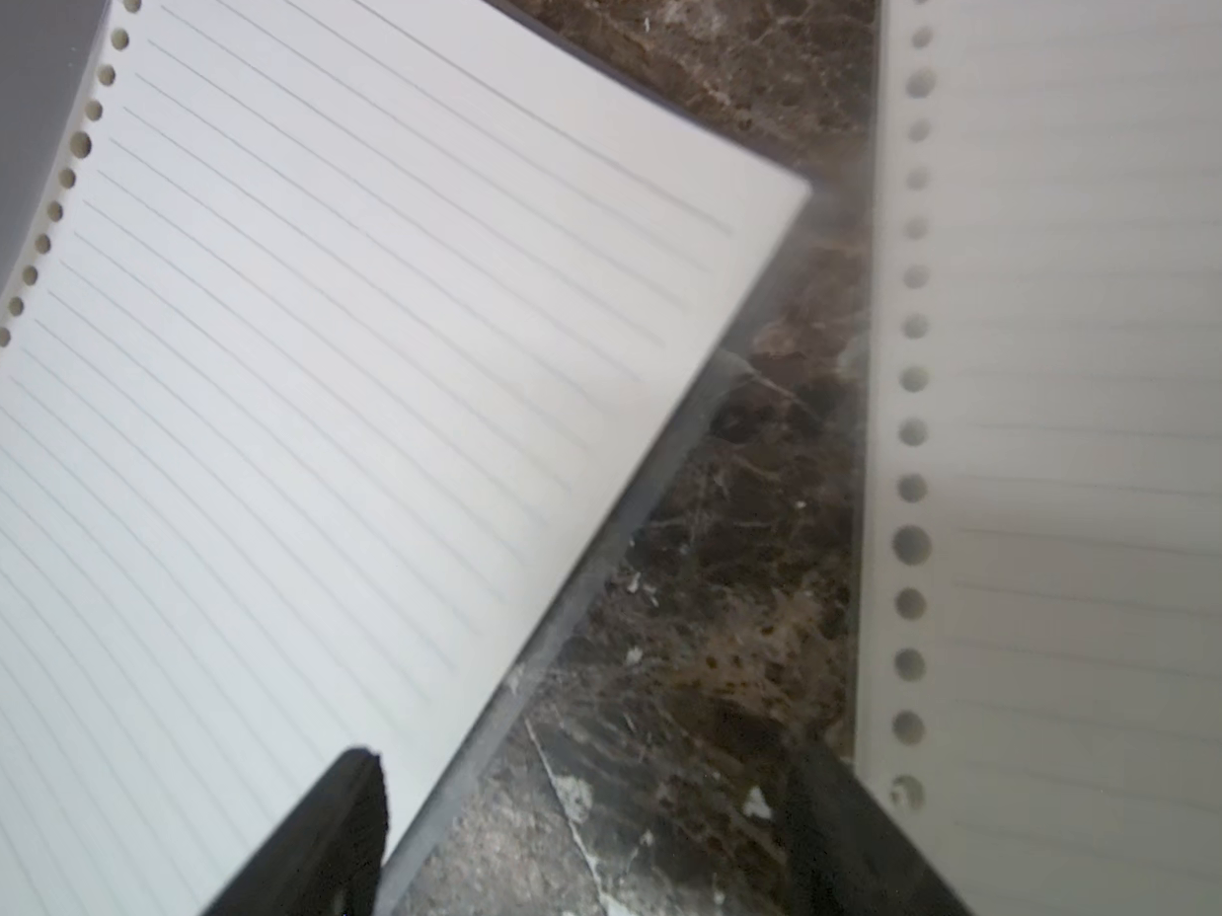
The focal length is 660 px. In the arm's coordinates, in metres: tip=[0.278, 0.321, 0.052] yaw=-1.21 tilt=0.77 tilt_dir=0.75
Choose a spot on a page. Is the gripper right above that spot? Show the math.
Page: pixel (386, 276)
Spot straight below the gripper: (656, 723)
Error right in the image ≈ -0.064 m
Error up in the image ≈ 0.094 m
Image right, in the arm's axes = (cos(yaw), sin(yaw)) = (cos(-1.21), sin(-1.21)) = (0.353, -0.936)
Image up, in the arm's axes = (-sin(yaw), cos(yaw)) = (0.936, 0.353)
Move = error right * image right + error up * image up = -0.064 * (0.353, -0.936) + 0.094 * (0.936, 0.353) = (0.065, 0.093) m
Target = tip + move = (0.278, 0.321) + (0.065, 0.093) = (0.343, 0.414) m
Length of the move = sqrt(0.065^2 + 0.093^2) = 0.113 m
Lined up (within 0.02 m)? 0.113 >= 0.02, so no
